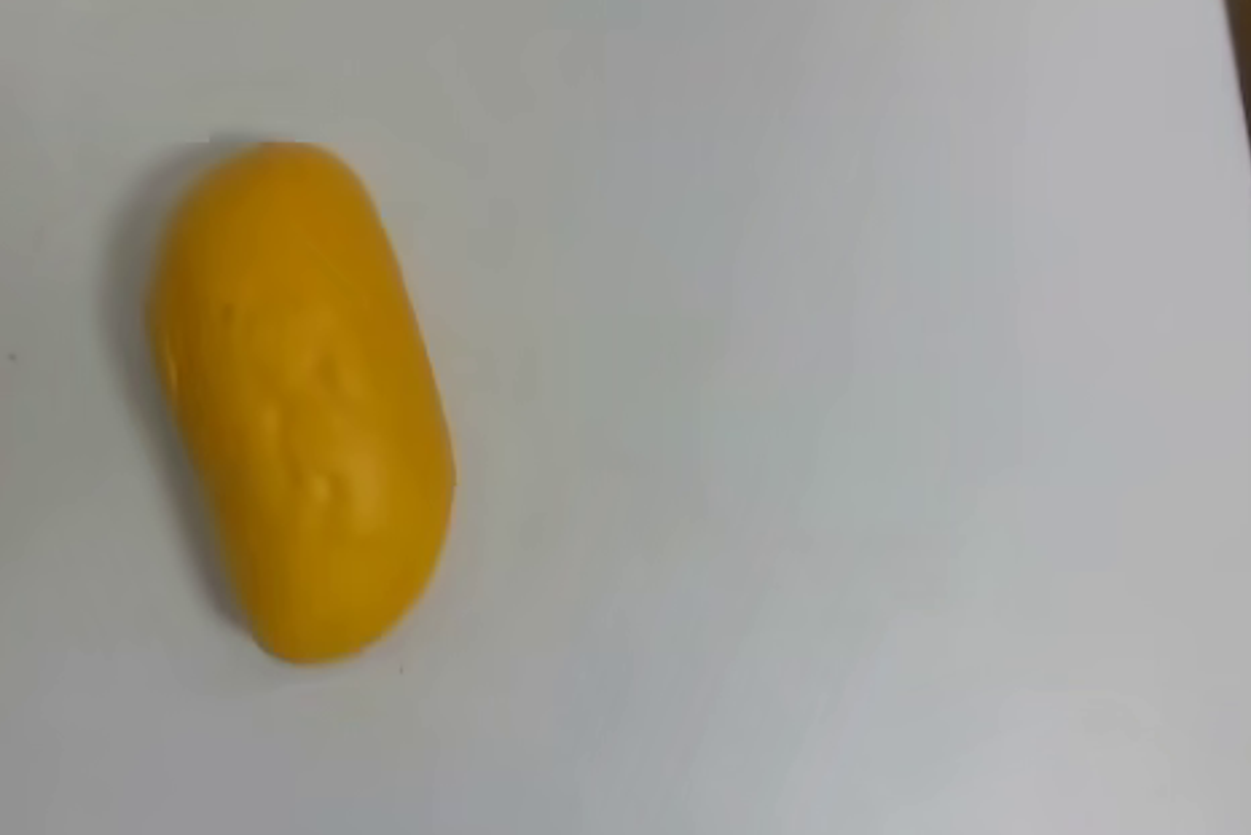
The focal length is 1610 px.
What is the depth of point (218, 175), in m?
0.37
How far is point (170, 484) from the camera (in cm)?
39.4
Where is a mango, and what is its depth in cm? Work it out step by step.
Position in the image: (302, 396)
Edges: (226, 158), (380, 636)
Size in the image = sqrt((380 - 226)^2 + (636 - 158)^2) = 502 px
True size ≈ 11.4 cm
Distance = focal length * true size / size in the image = 1610 * 11.4 / 502 = 36.6 cm
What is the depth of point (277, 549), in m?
0.35
